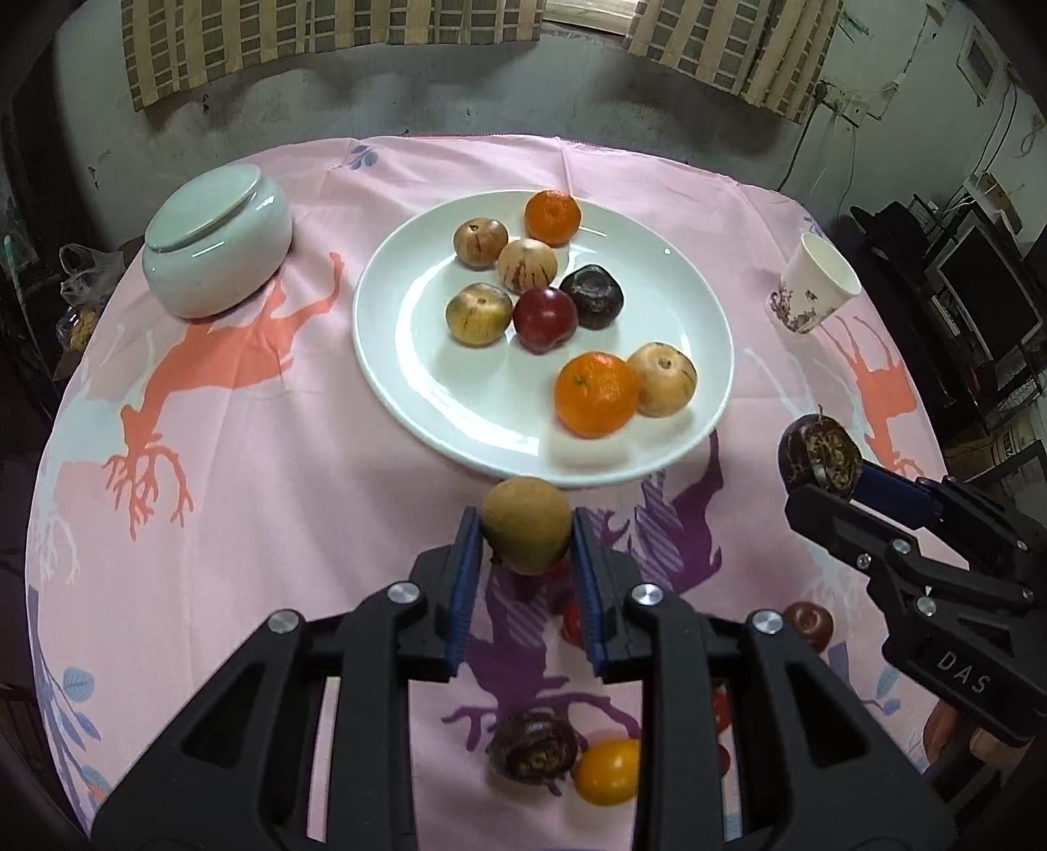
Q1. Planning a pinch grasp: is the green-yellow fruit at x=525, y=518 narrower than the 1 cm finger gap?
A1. no

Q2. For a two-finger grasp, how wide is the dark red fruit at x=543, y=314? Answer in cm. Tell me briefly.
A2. Approximately 4 cm.

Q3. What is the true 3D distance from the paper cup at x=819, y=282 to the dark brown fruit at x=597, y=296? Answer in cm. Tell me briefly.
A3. Looks like 19 cm.

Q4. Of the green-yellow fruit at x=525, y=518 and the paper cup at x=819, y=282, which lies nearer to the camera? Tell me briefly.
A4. Closer: the green-yellow fruit

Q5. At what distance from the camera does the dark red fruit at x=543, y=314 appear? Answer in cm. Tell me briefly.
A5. 23 cm, roughly.

